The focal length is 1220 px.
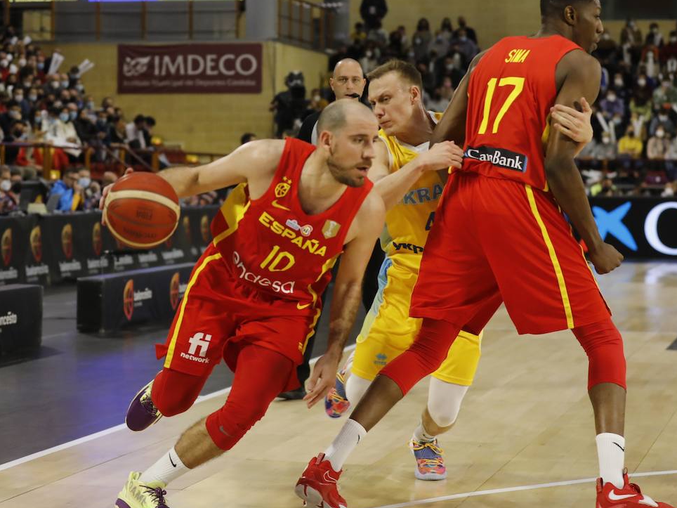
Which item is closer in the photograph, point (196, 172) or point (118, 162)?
point (196, 172)

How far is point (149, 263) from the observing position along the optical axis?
52.6ft

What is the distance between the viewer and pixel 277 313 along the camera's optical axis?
14.9 ft

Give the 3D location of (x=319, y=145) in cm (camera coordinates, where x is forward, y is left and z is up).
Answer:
(448, 7, 40)

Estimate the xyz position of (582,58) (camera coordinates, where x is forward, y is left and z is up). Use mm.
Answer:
(4565, -910, 728)

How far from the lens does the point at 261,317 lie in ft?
15.0

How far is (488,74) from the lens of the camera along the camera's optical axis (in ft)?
15.5

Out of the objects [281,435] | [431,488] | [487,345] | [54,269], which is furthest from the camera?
[54,269]

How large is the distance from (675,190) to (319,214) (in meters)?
16.6

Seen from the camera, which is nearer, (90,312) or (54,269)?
(90,312)

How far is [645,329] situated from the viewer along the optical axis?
11.0m

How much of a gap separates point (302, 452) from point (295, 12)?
2432cm

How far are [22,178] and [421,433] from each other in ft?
39.2

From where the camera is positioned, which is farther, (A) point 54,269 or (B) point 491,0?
(B) point 491,0

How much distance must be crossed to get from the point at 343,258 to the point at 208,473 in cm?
137

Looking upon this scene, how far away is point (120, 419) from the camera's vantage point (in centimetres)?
666

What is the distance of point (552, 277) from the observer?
455 centimetres

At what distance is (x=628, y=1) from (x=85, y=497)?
92.8ft

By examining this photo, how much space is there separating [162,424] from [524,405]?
2177mm

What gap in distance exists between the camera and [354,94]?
259 inches

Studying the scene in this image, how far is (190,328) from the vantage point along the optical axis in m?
4.54

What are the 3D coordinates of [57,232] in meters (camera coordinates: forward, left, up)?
(14.33, 3.33, 0.25)

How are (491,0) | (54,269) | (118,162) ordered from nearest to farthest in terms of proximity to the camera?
(54,269) < (118,162) < (491,0)
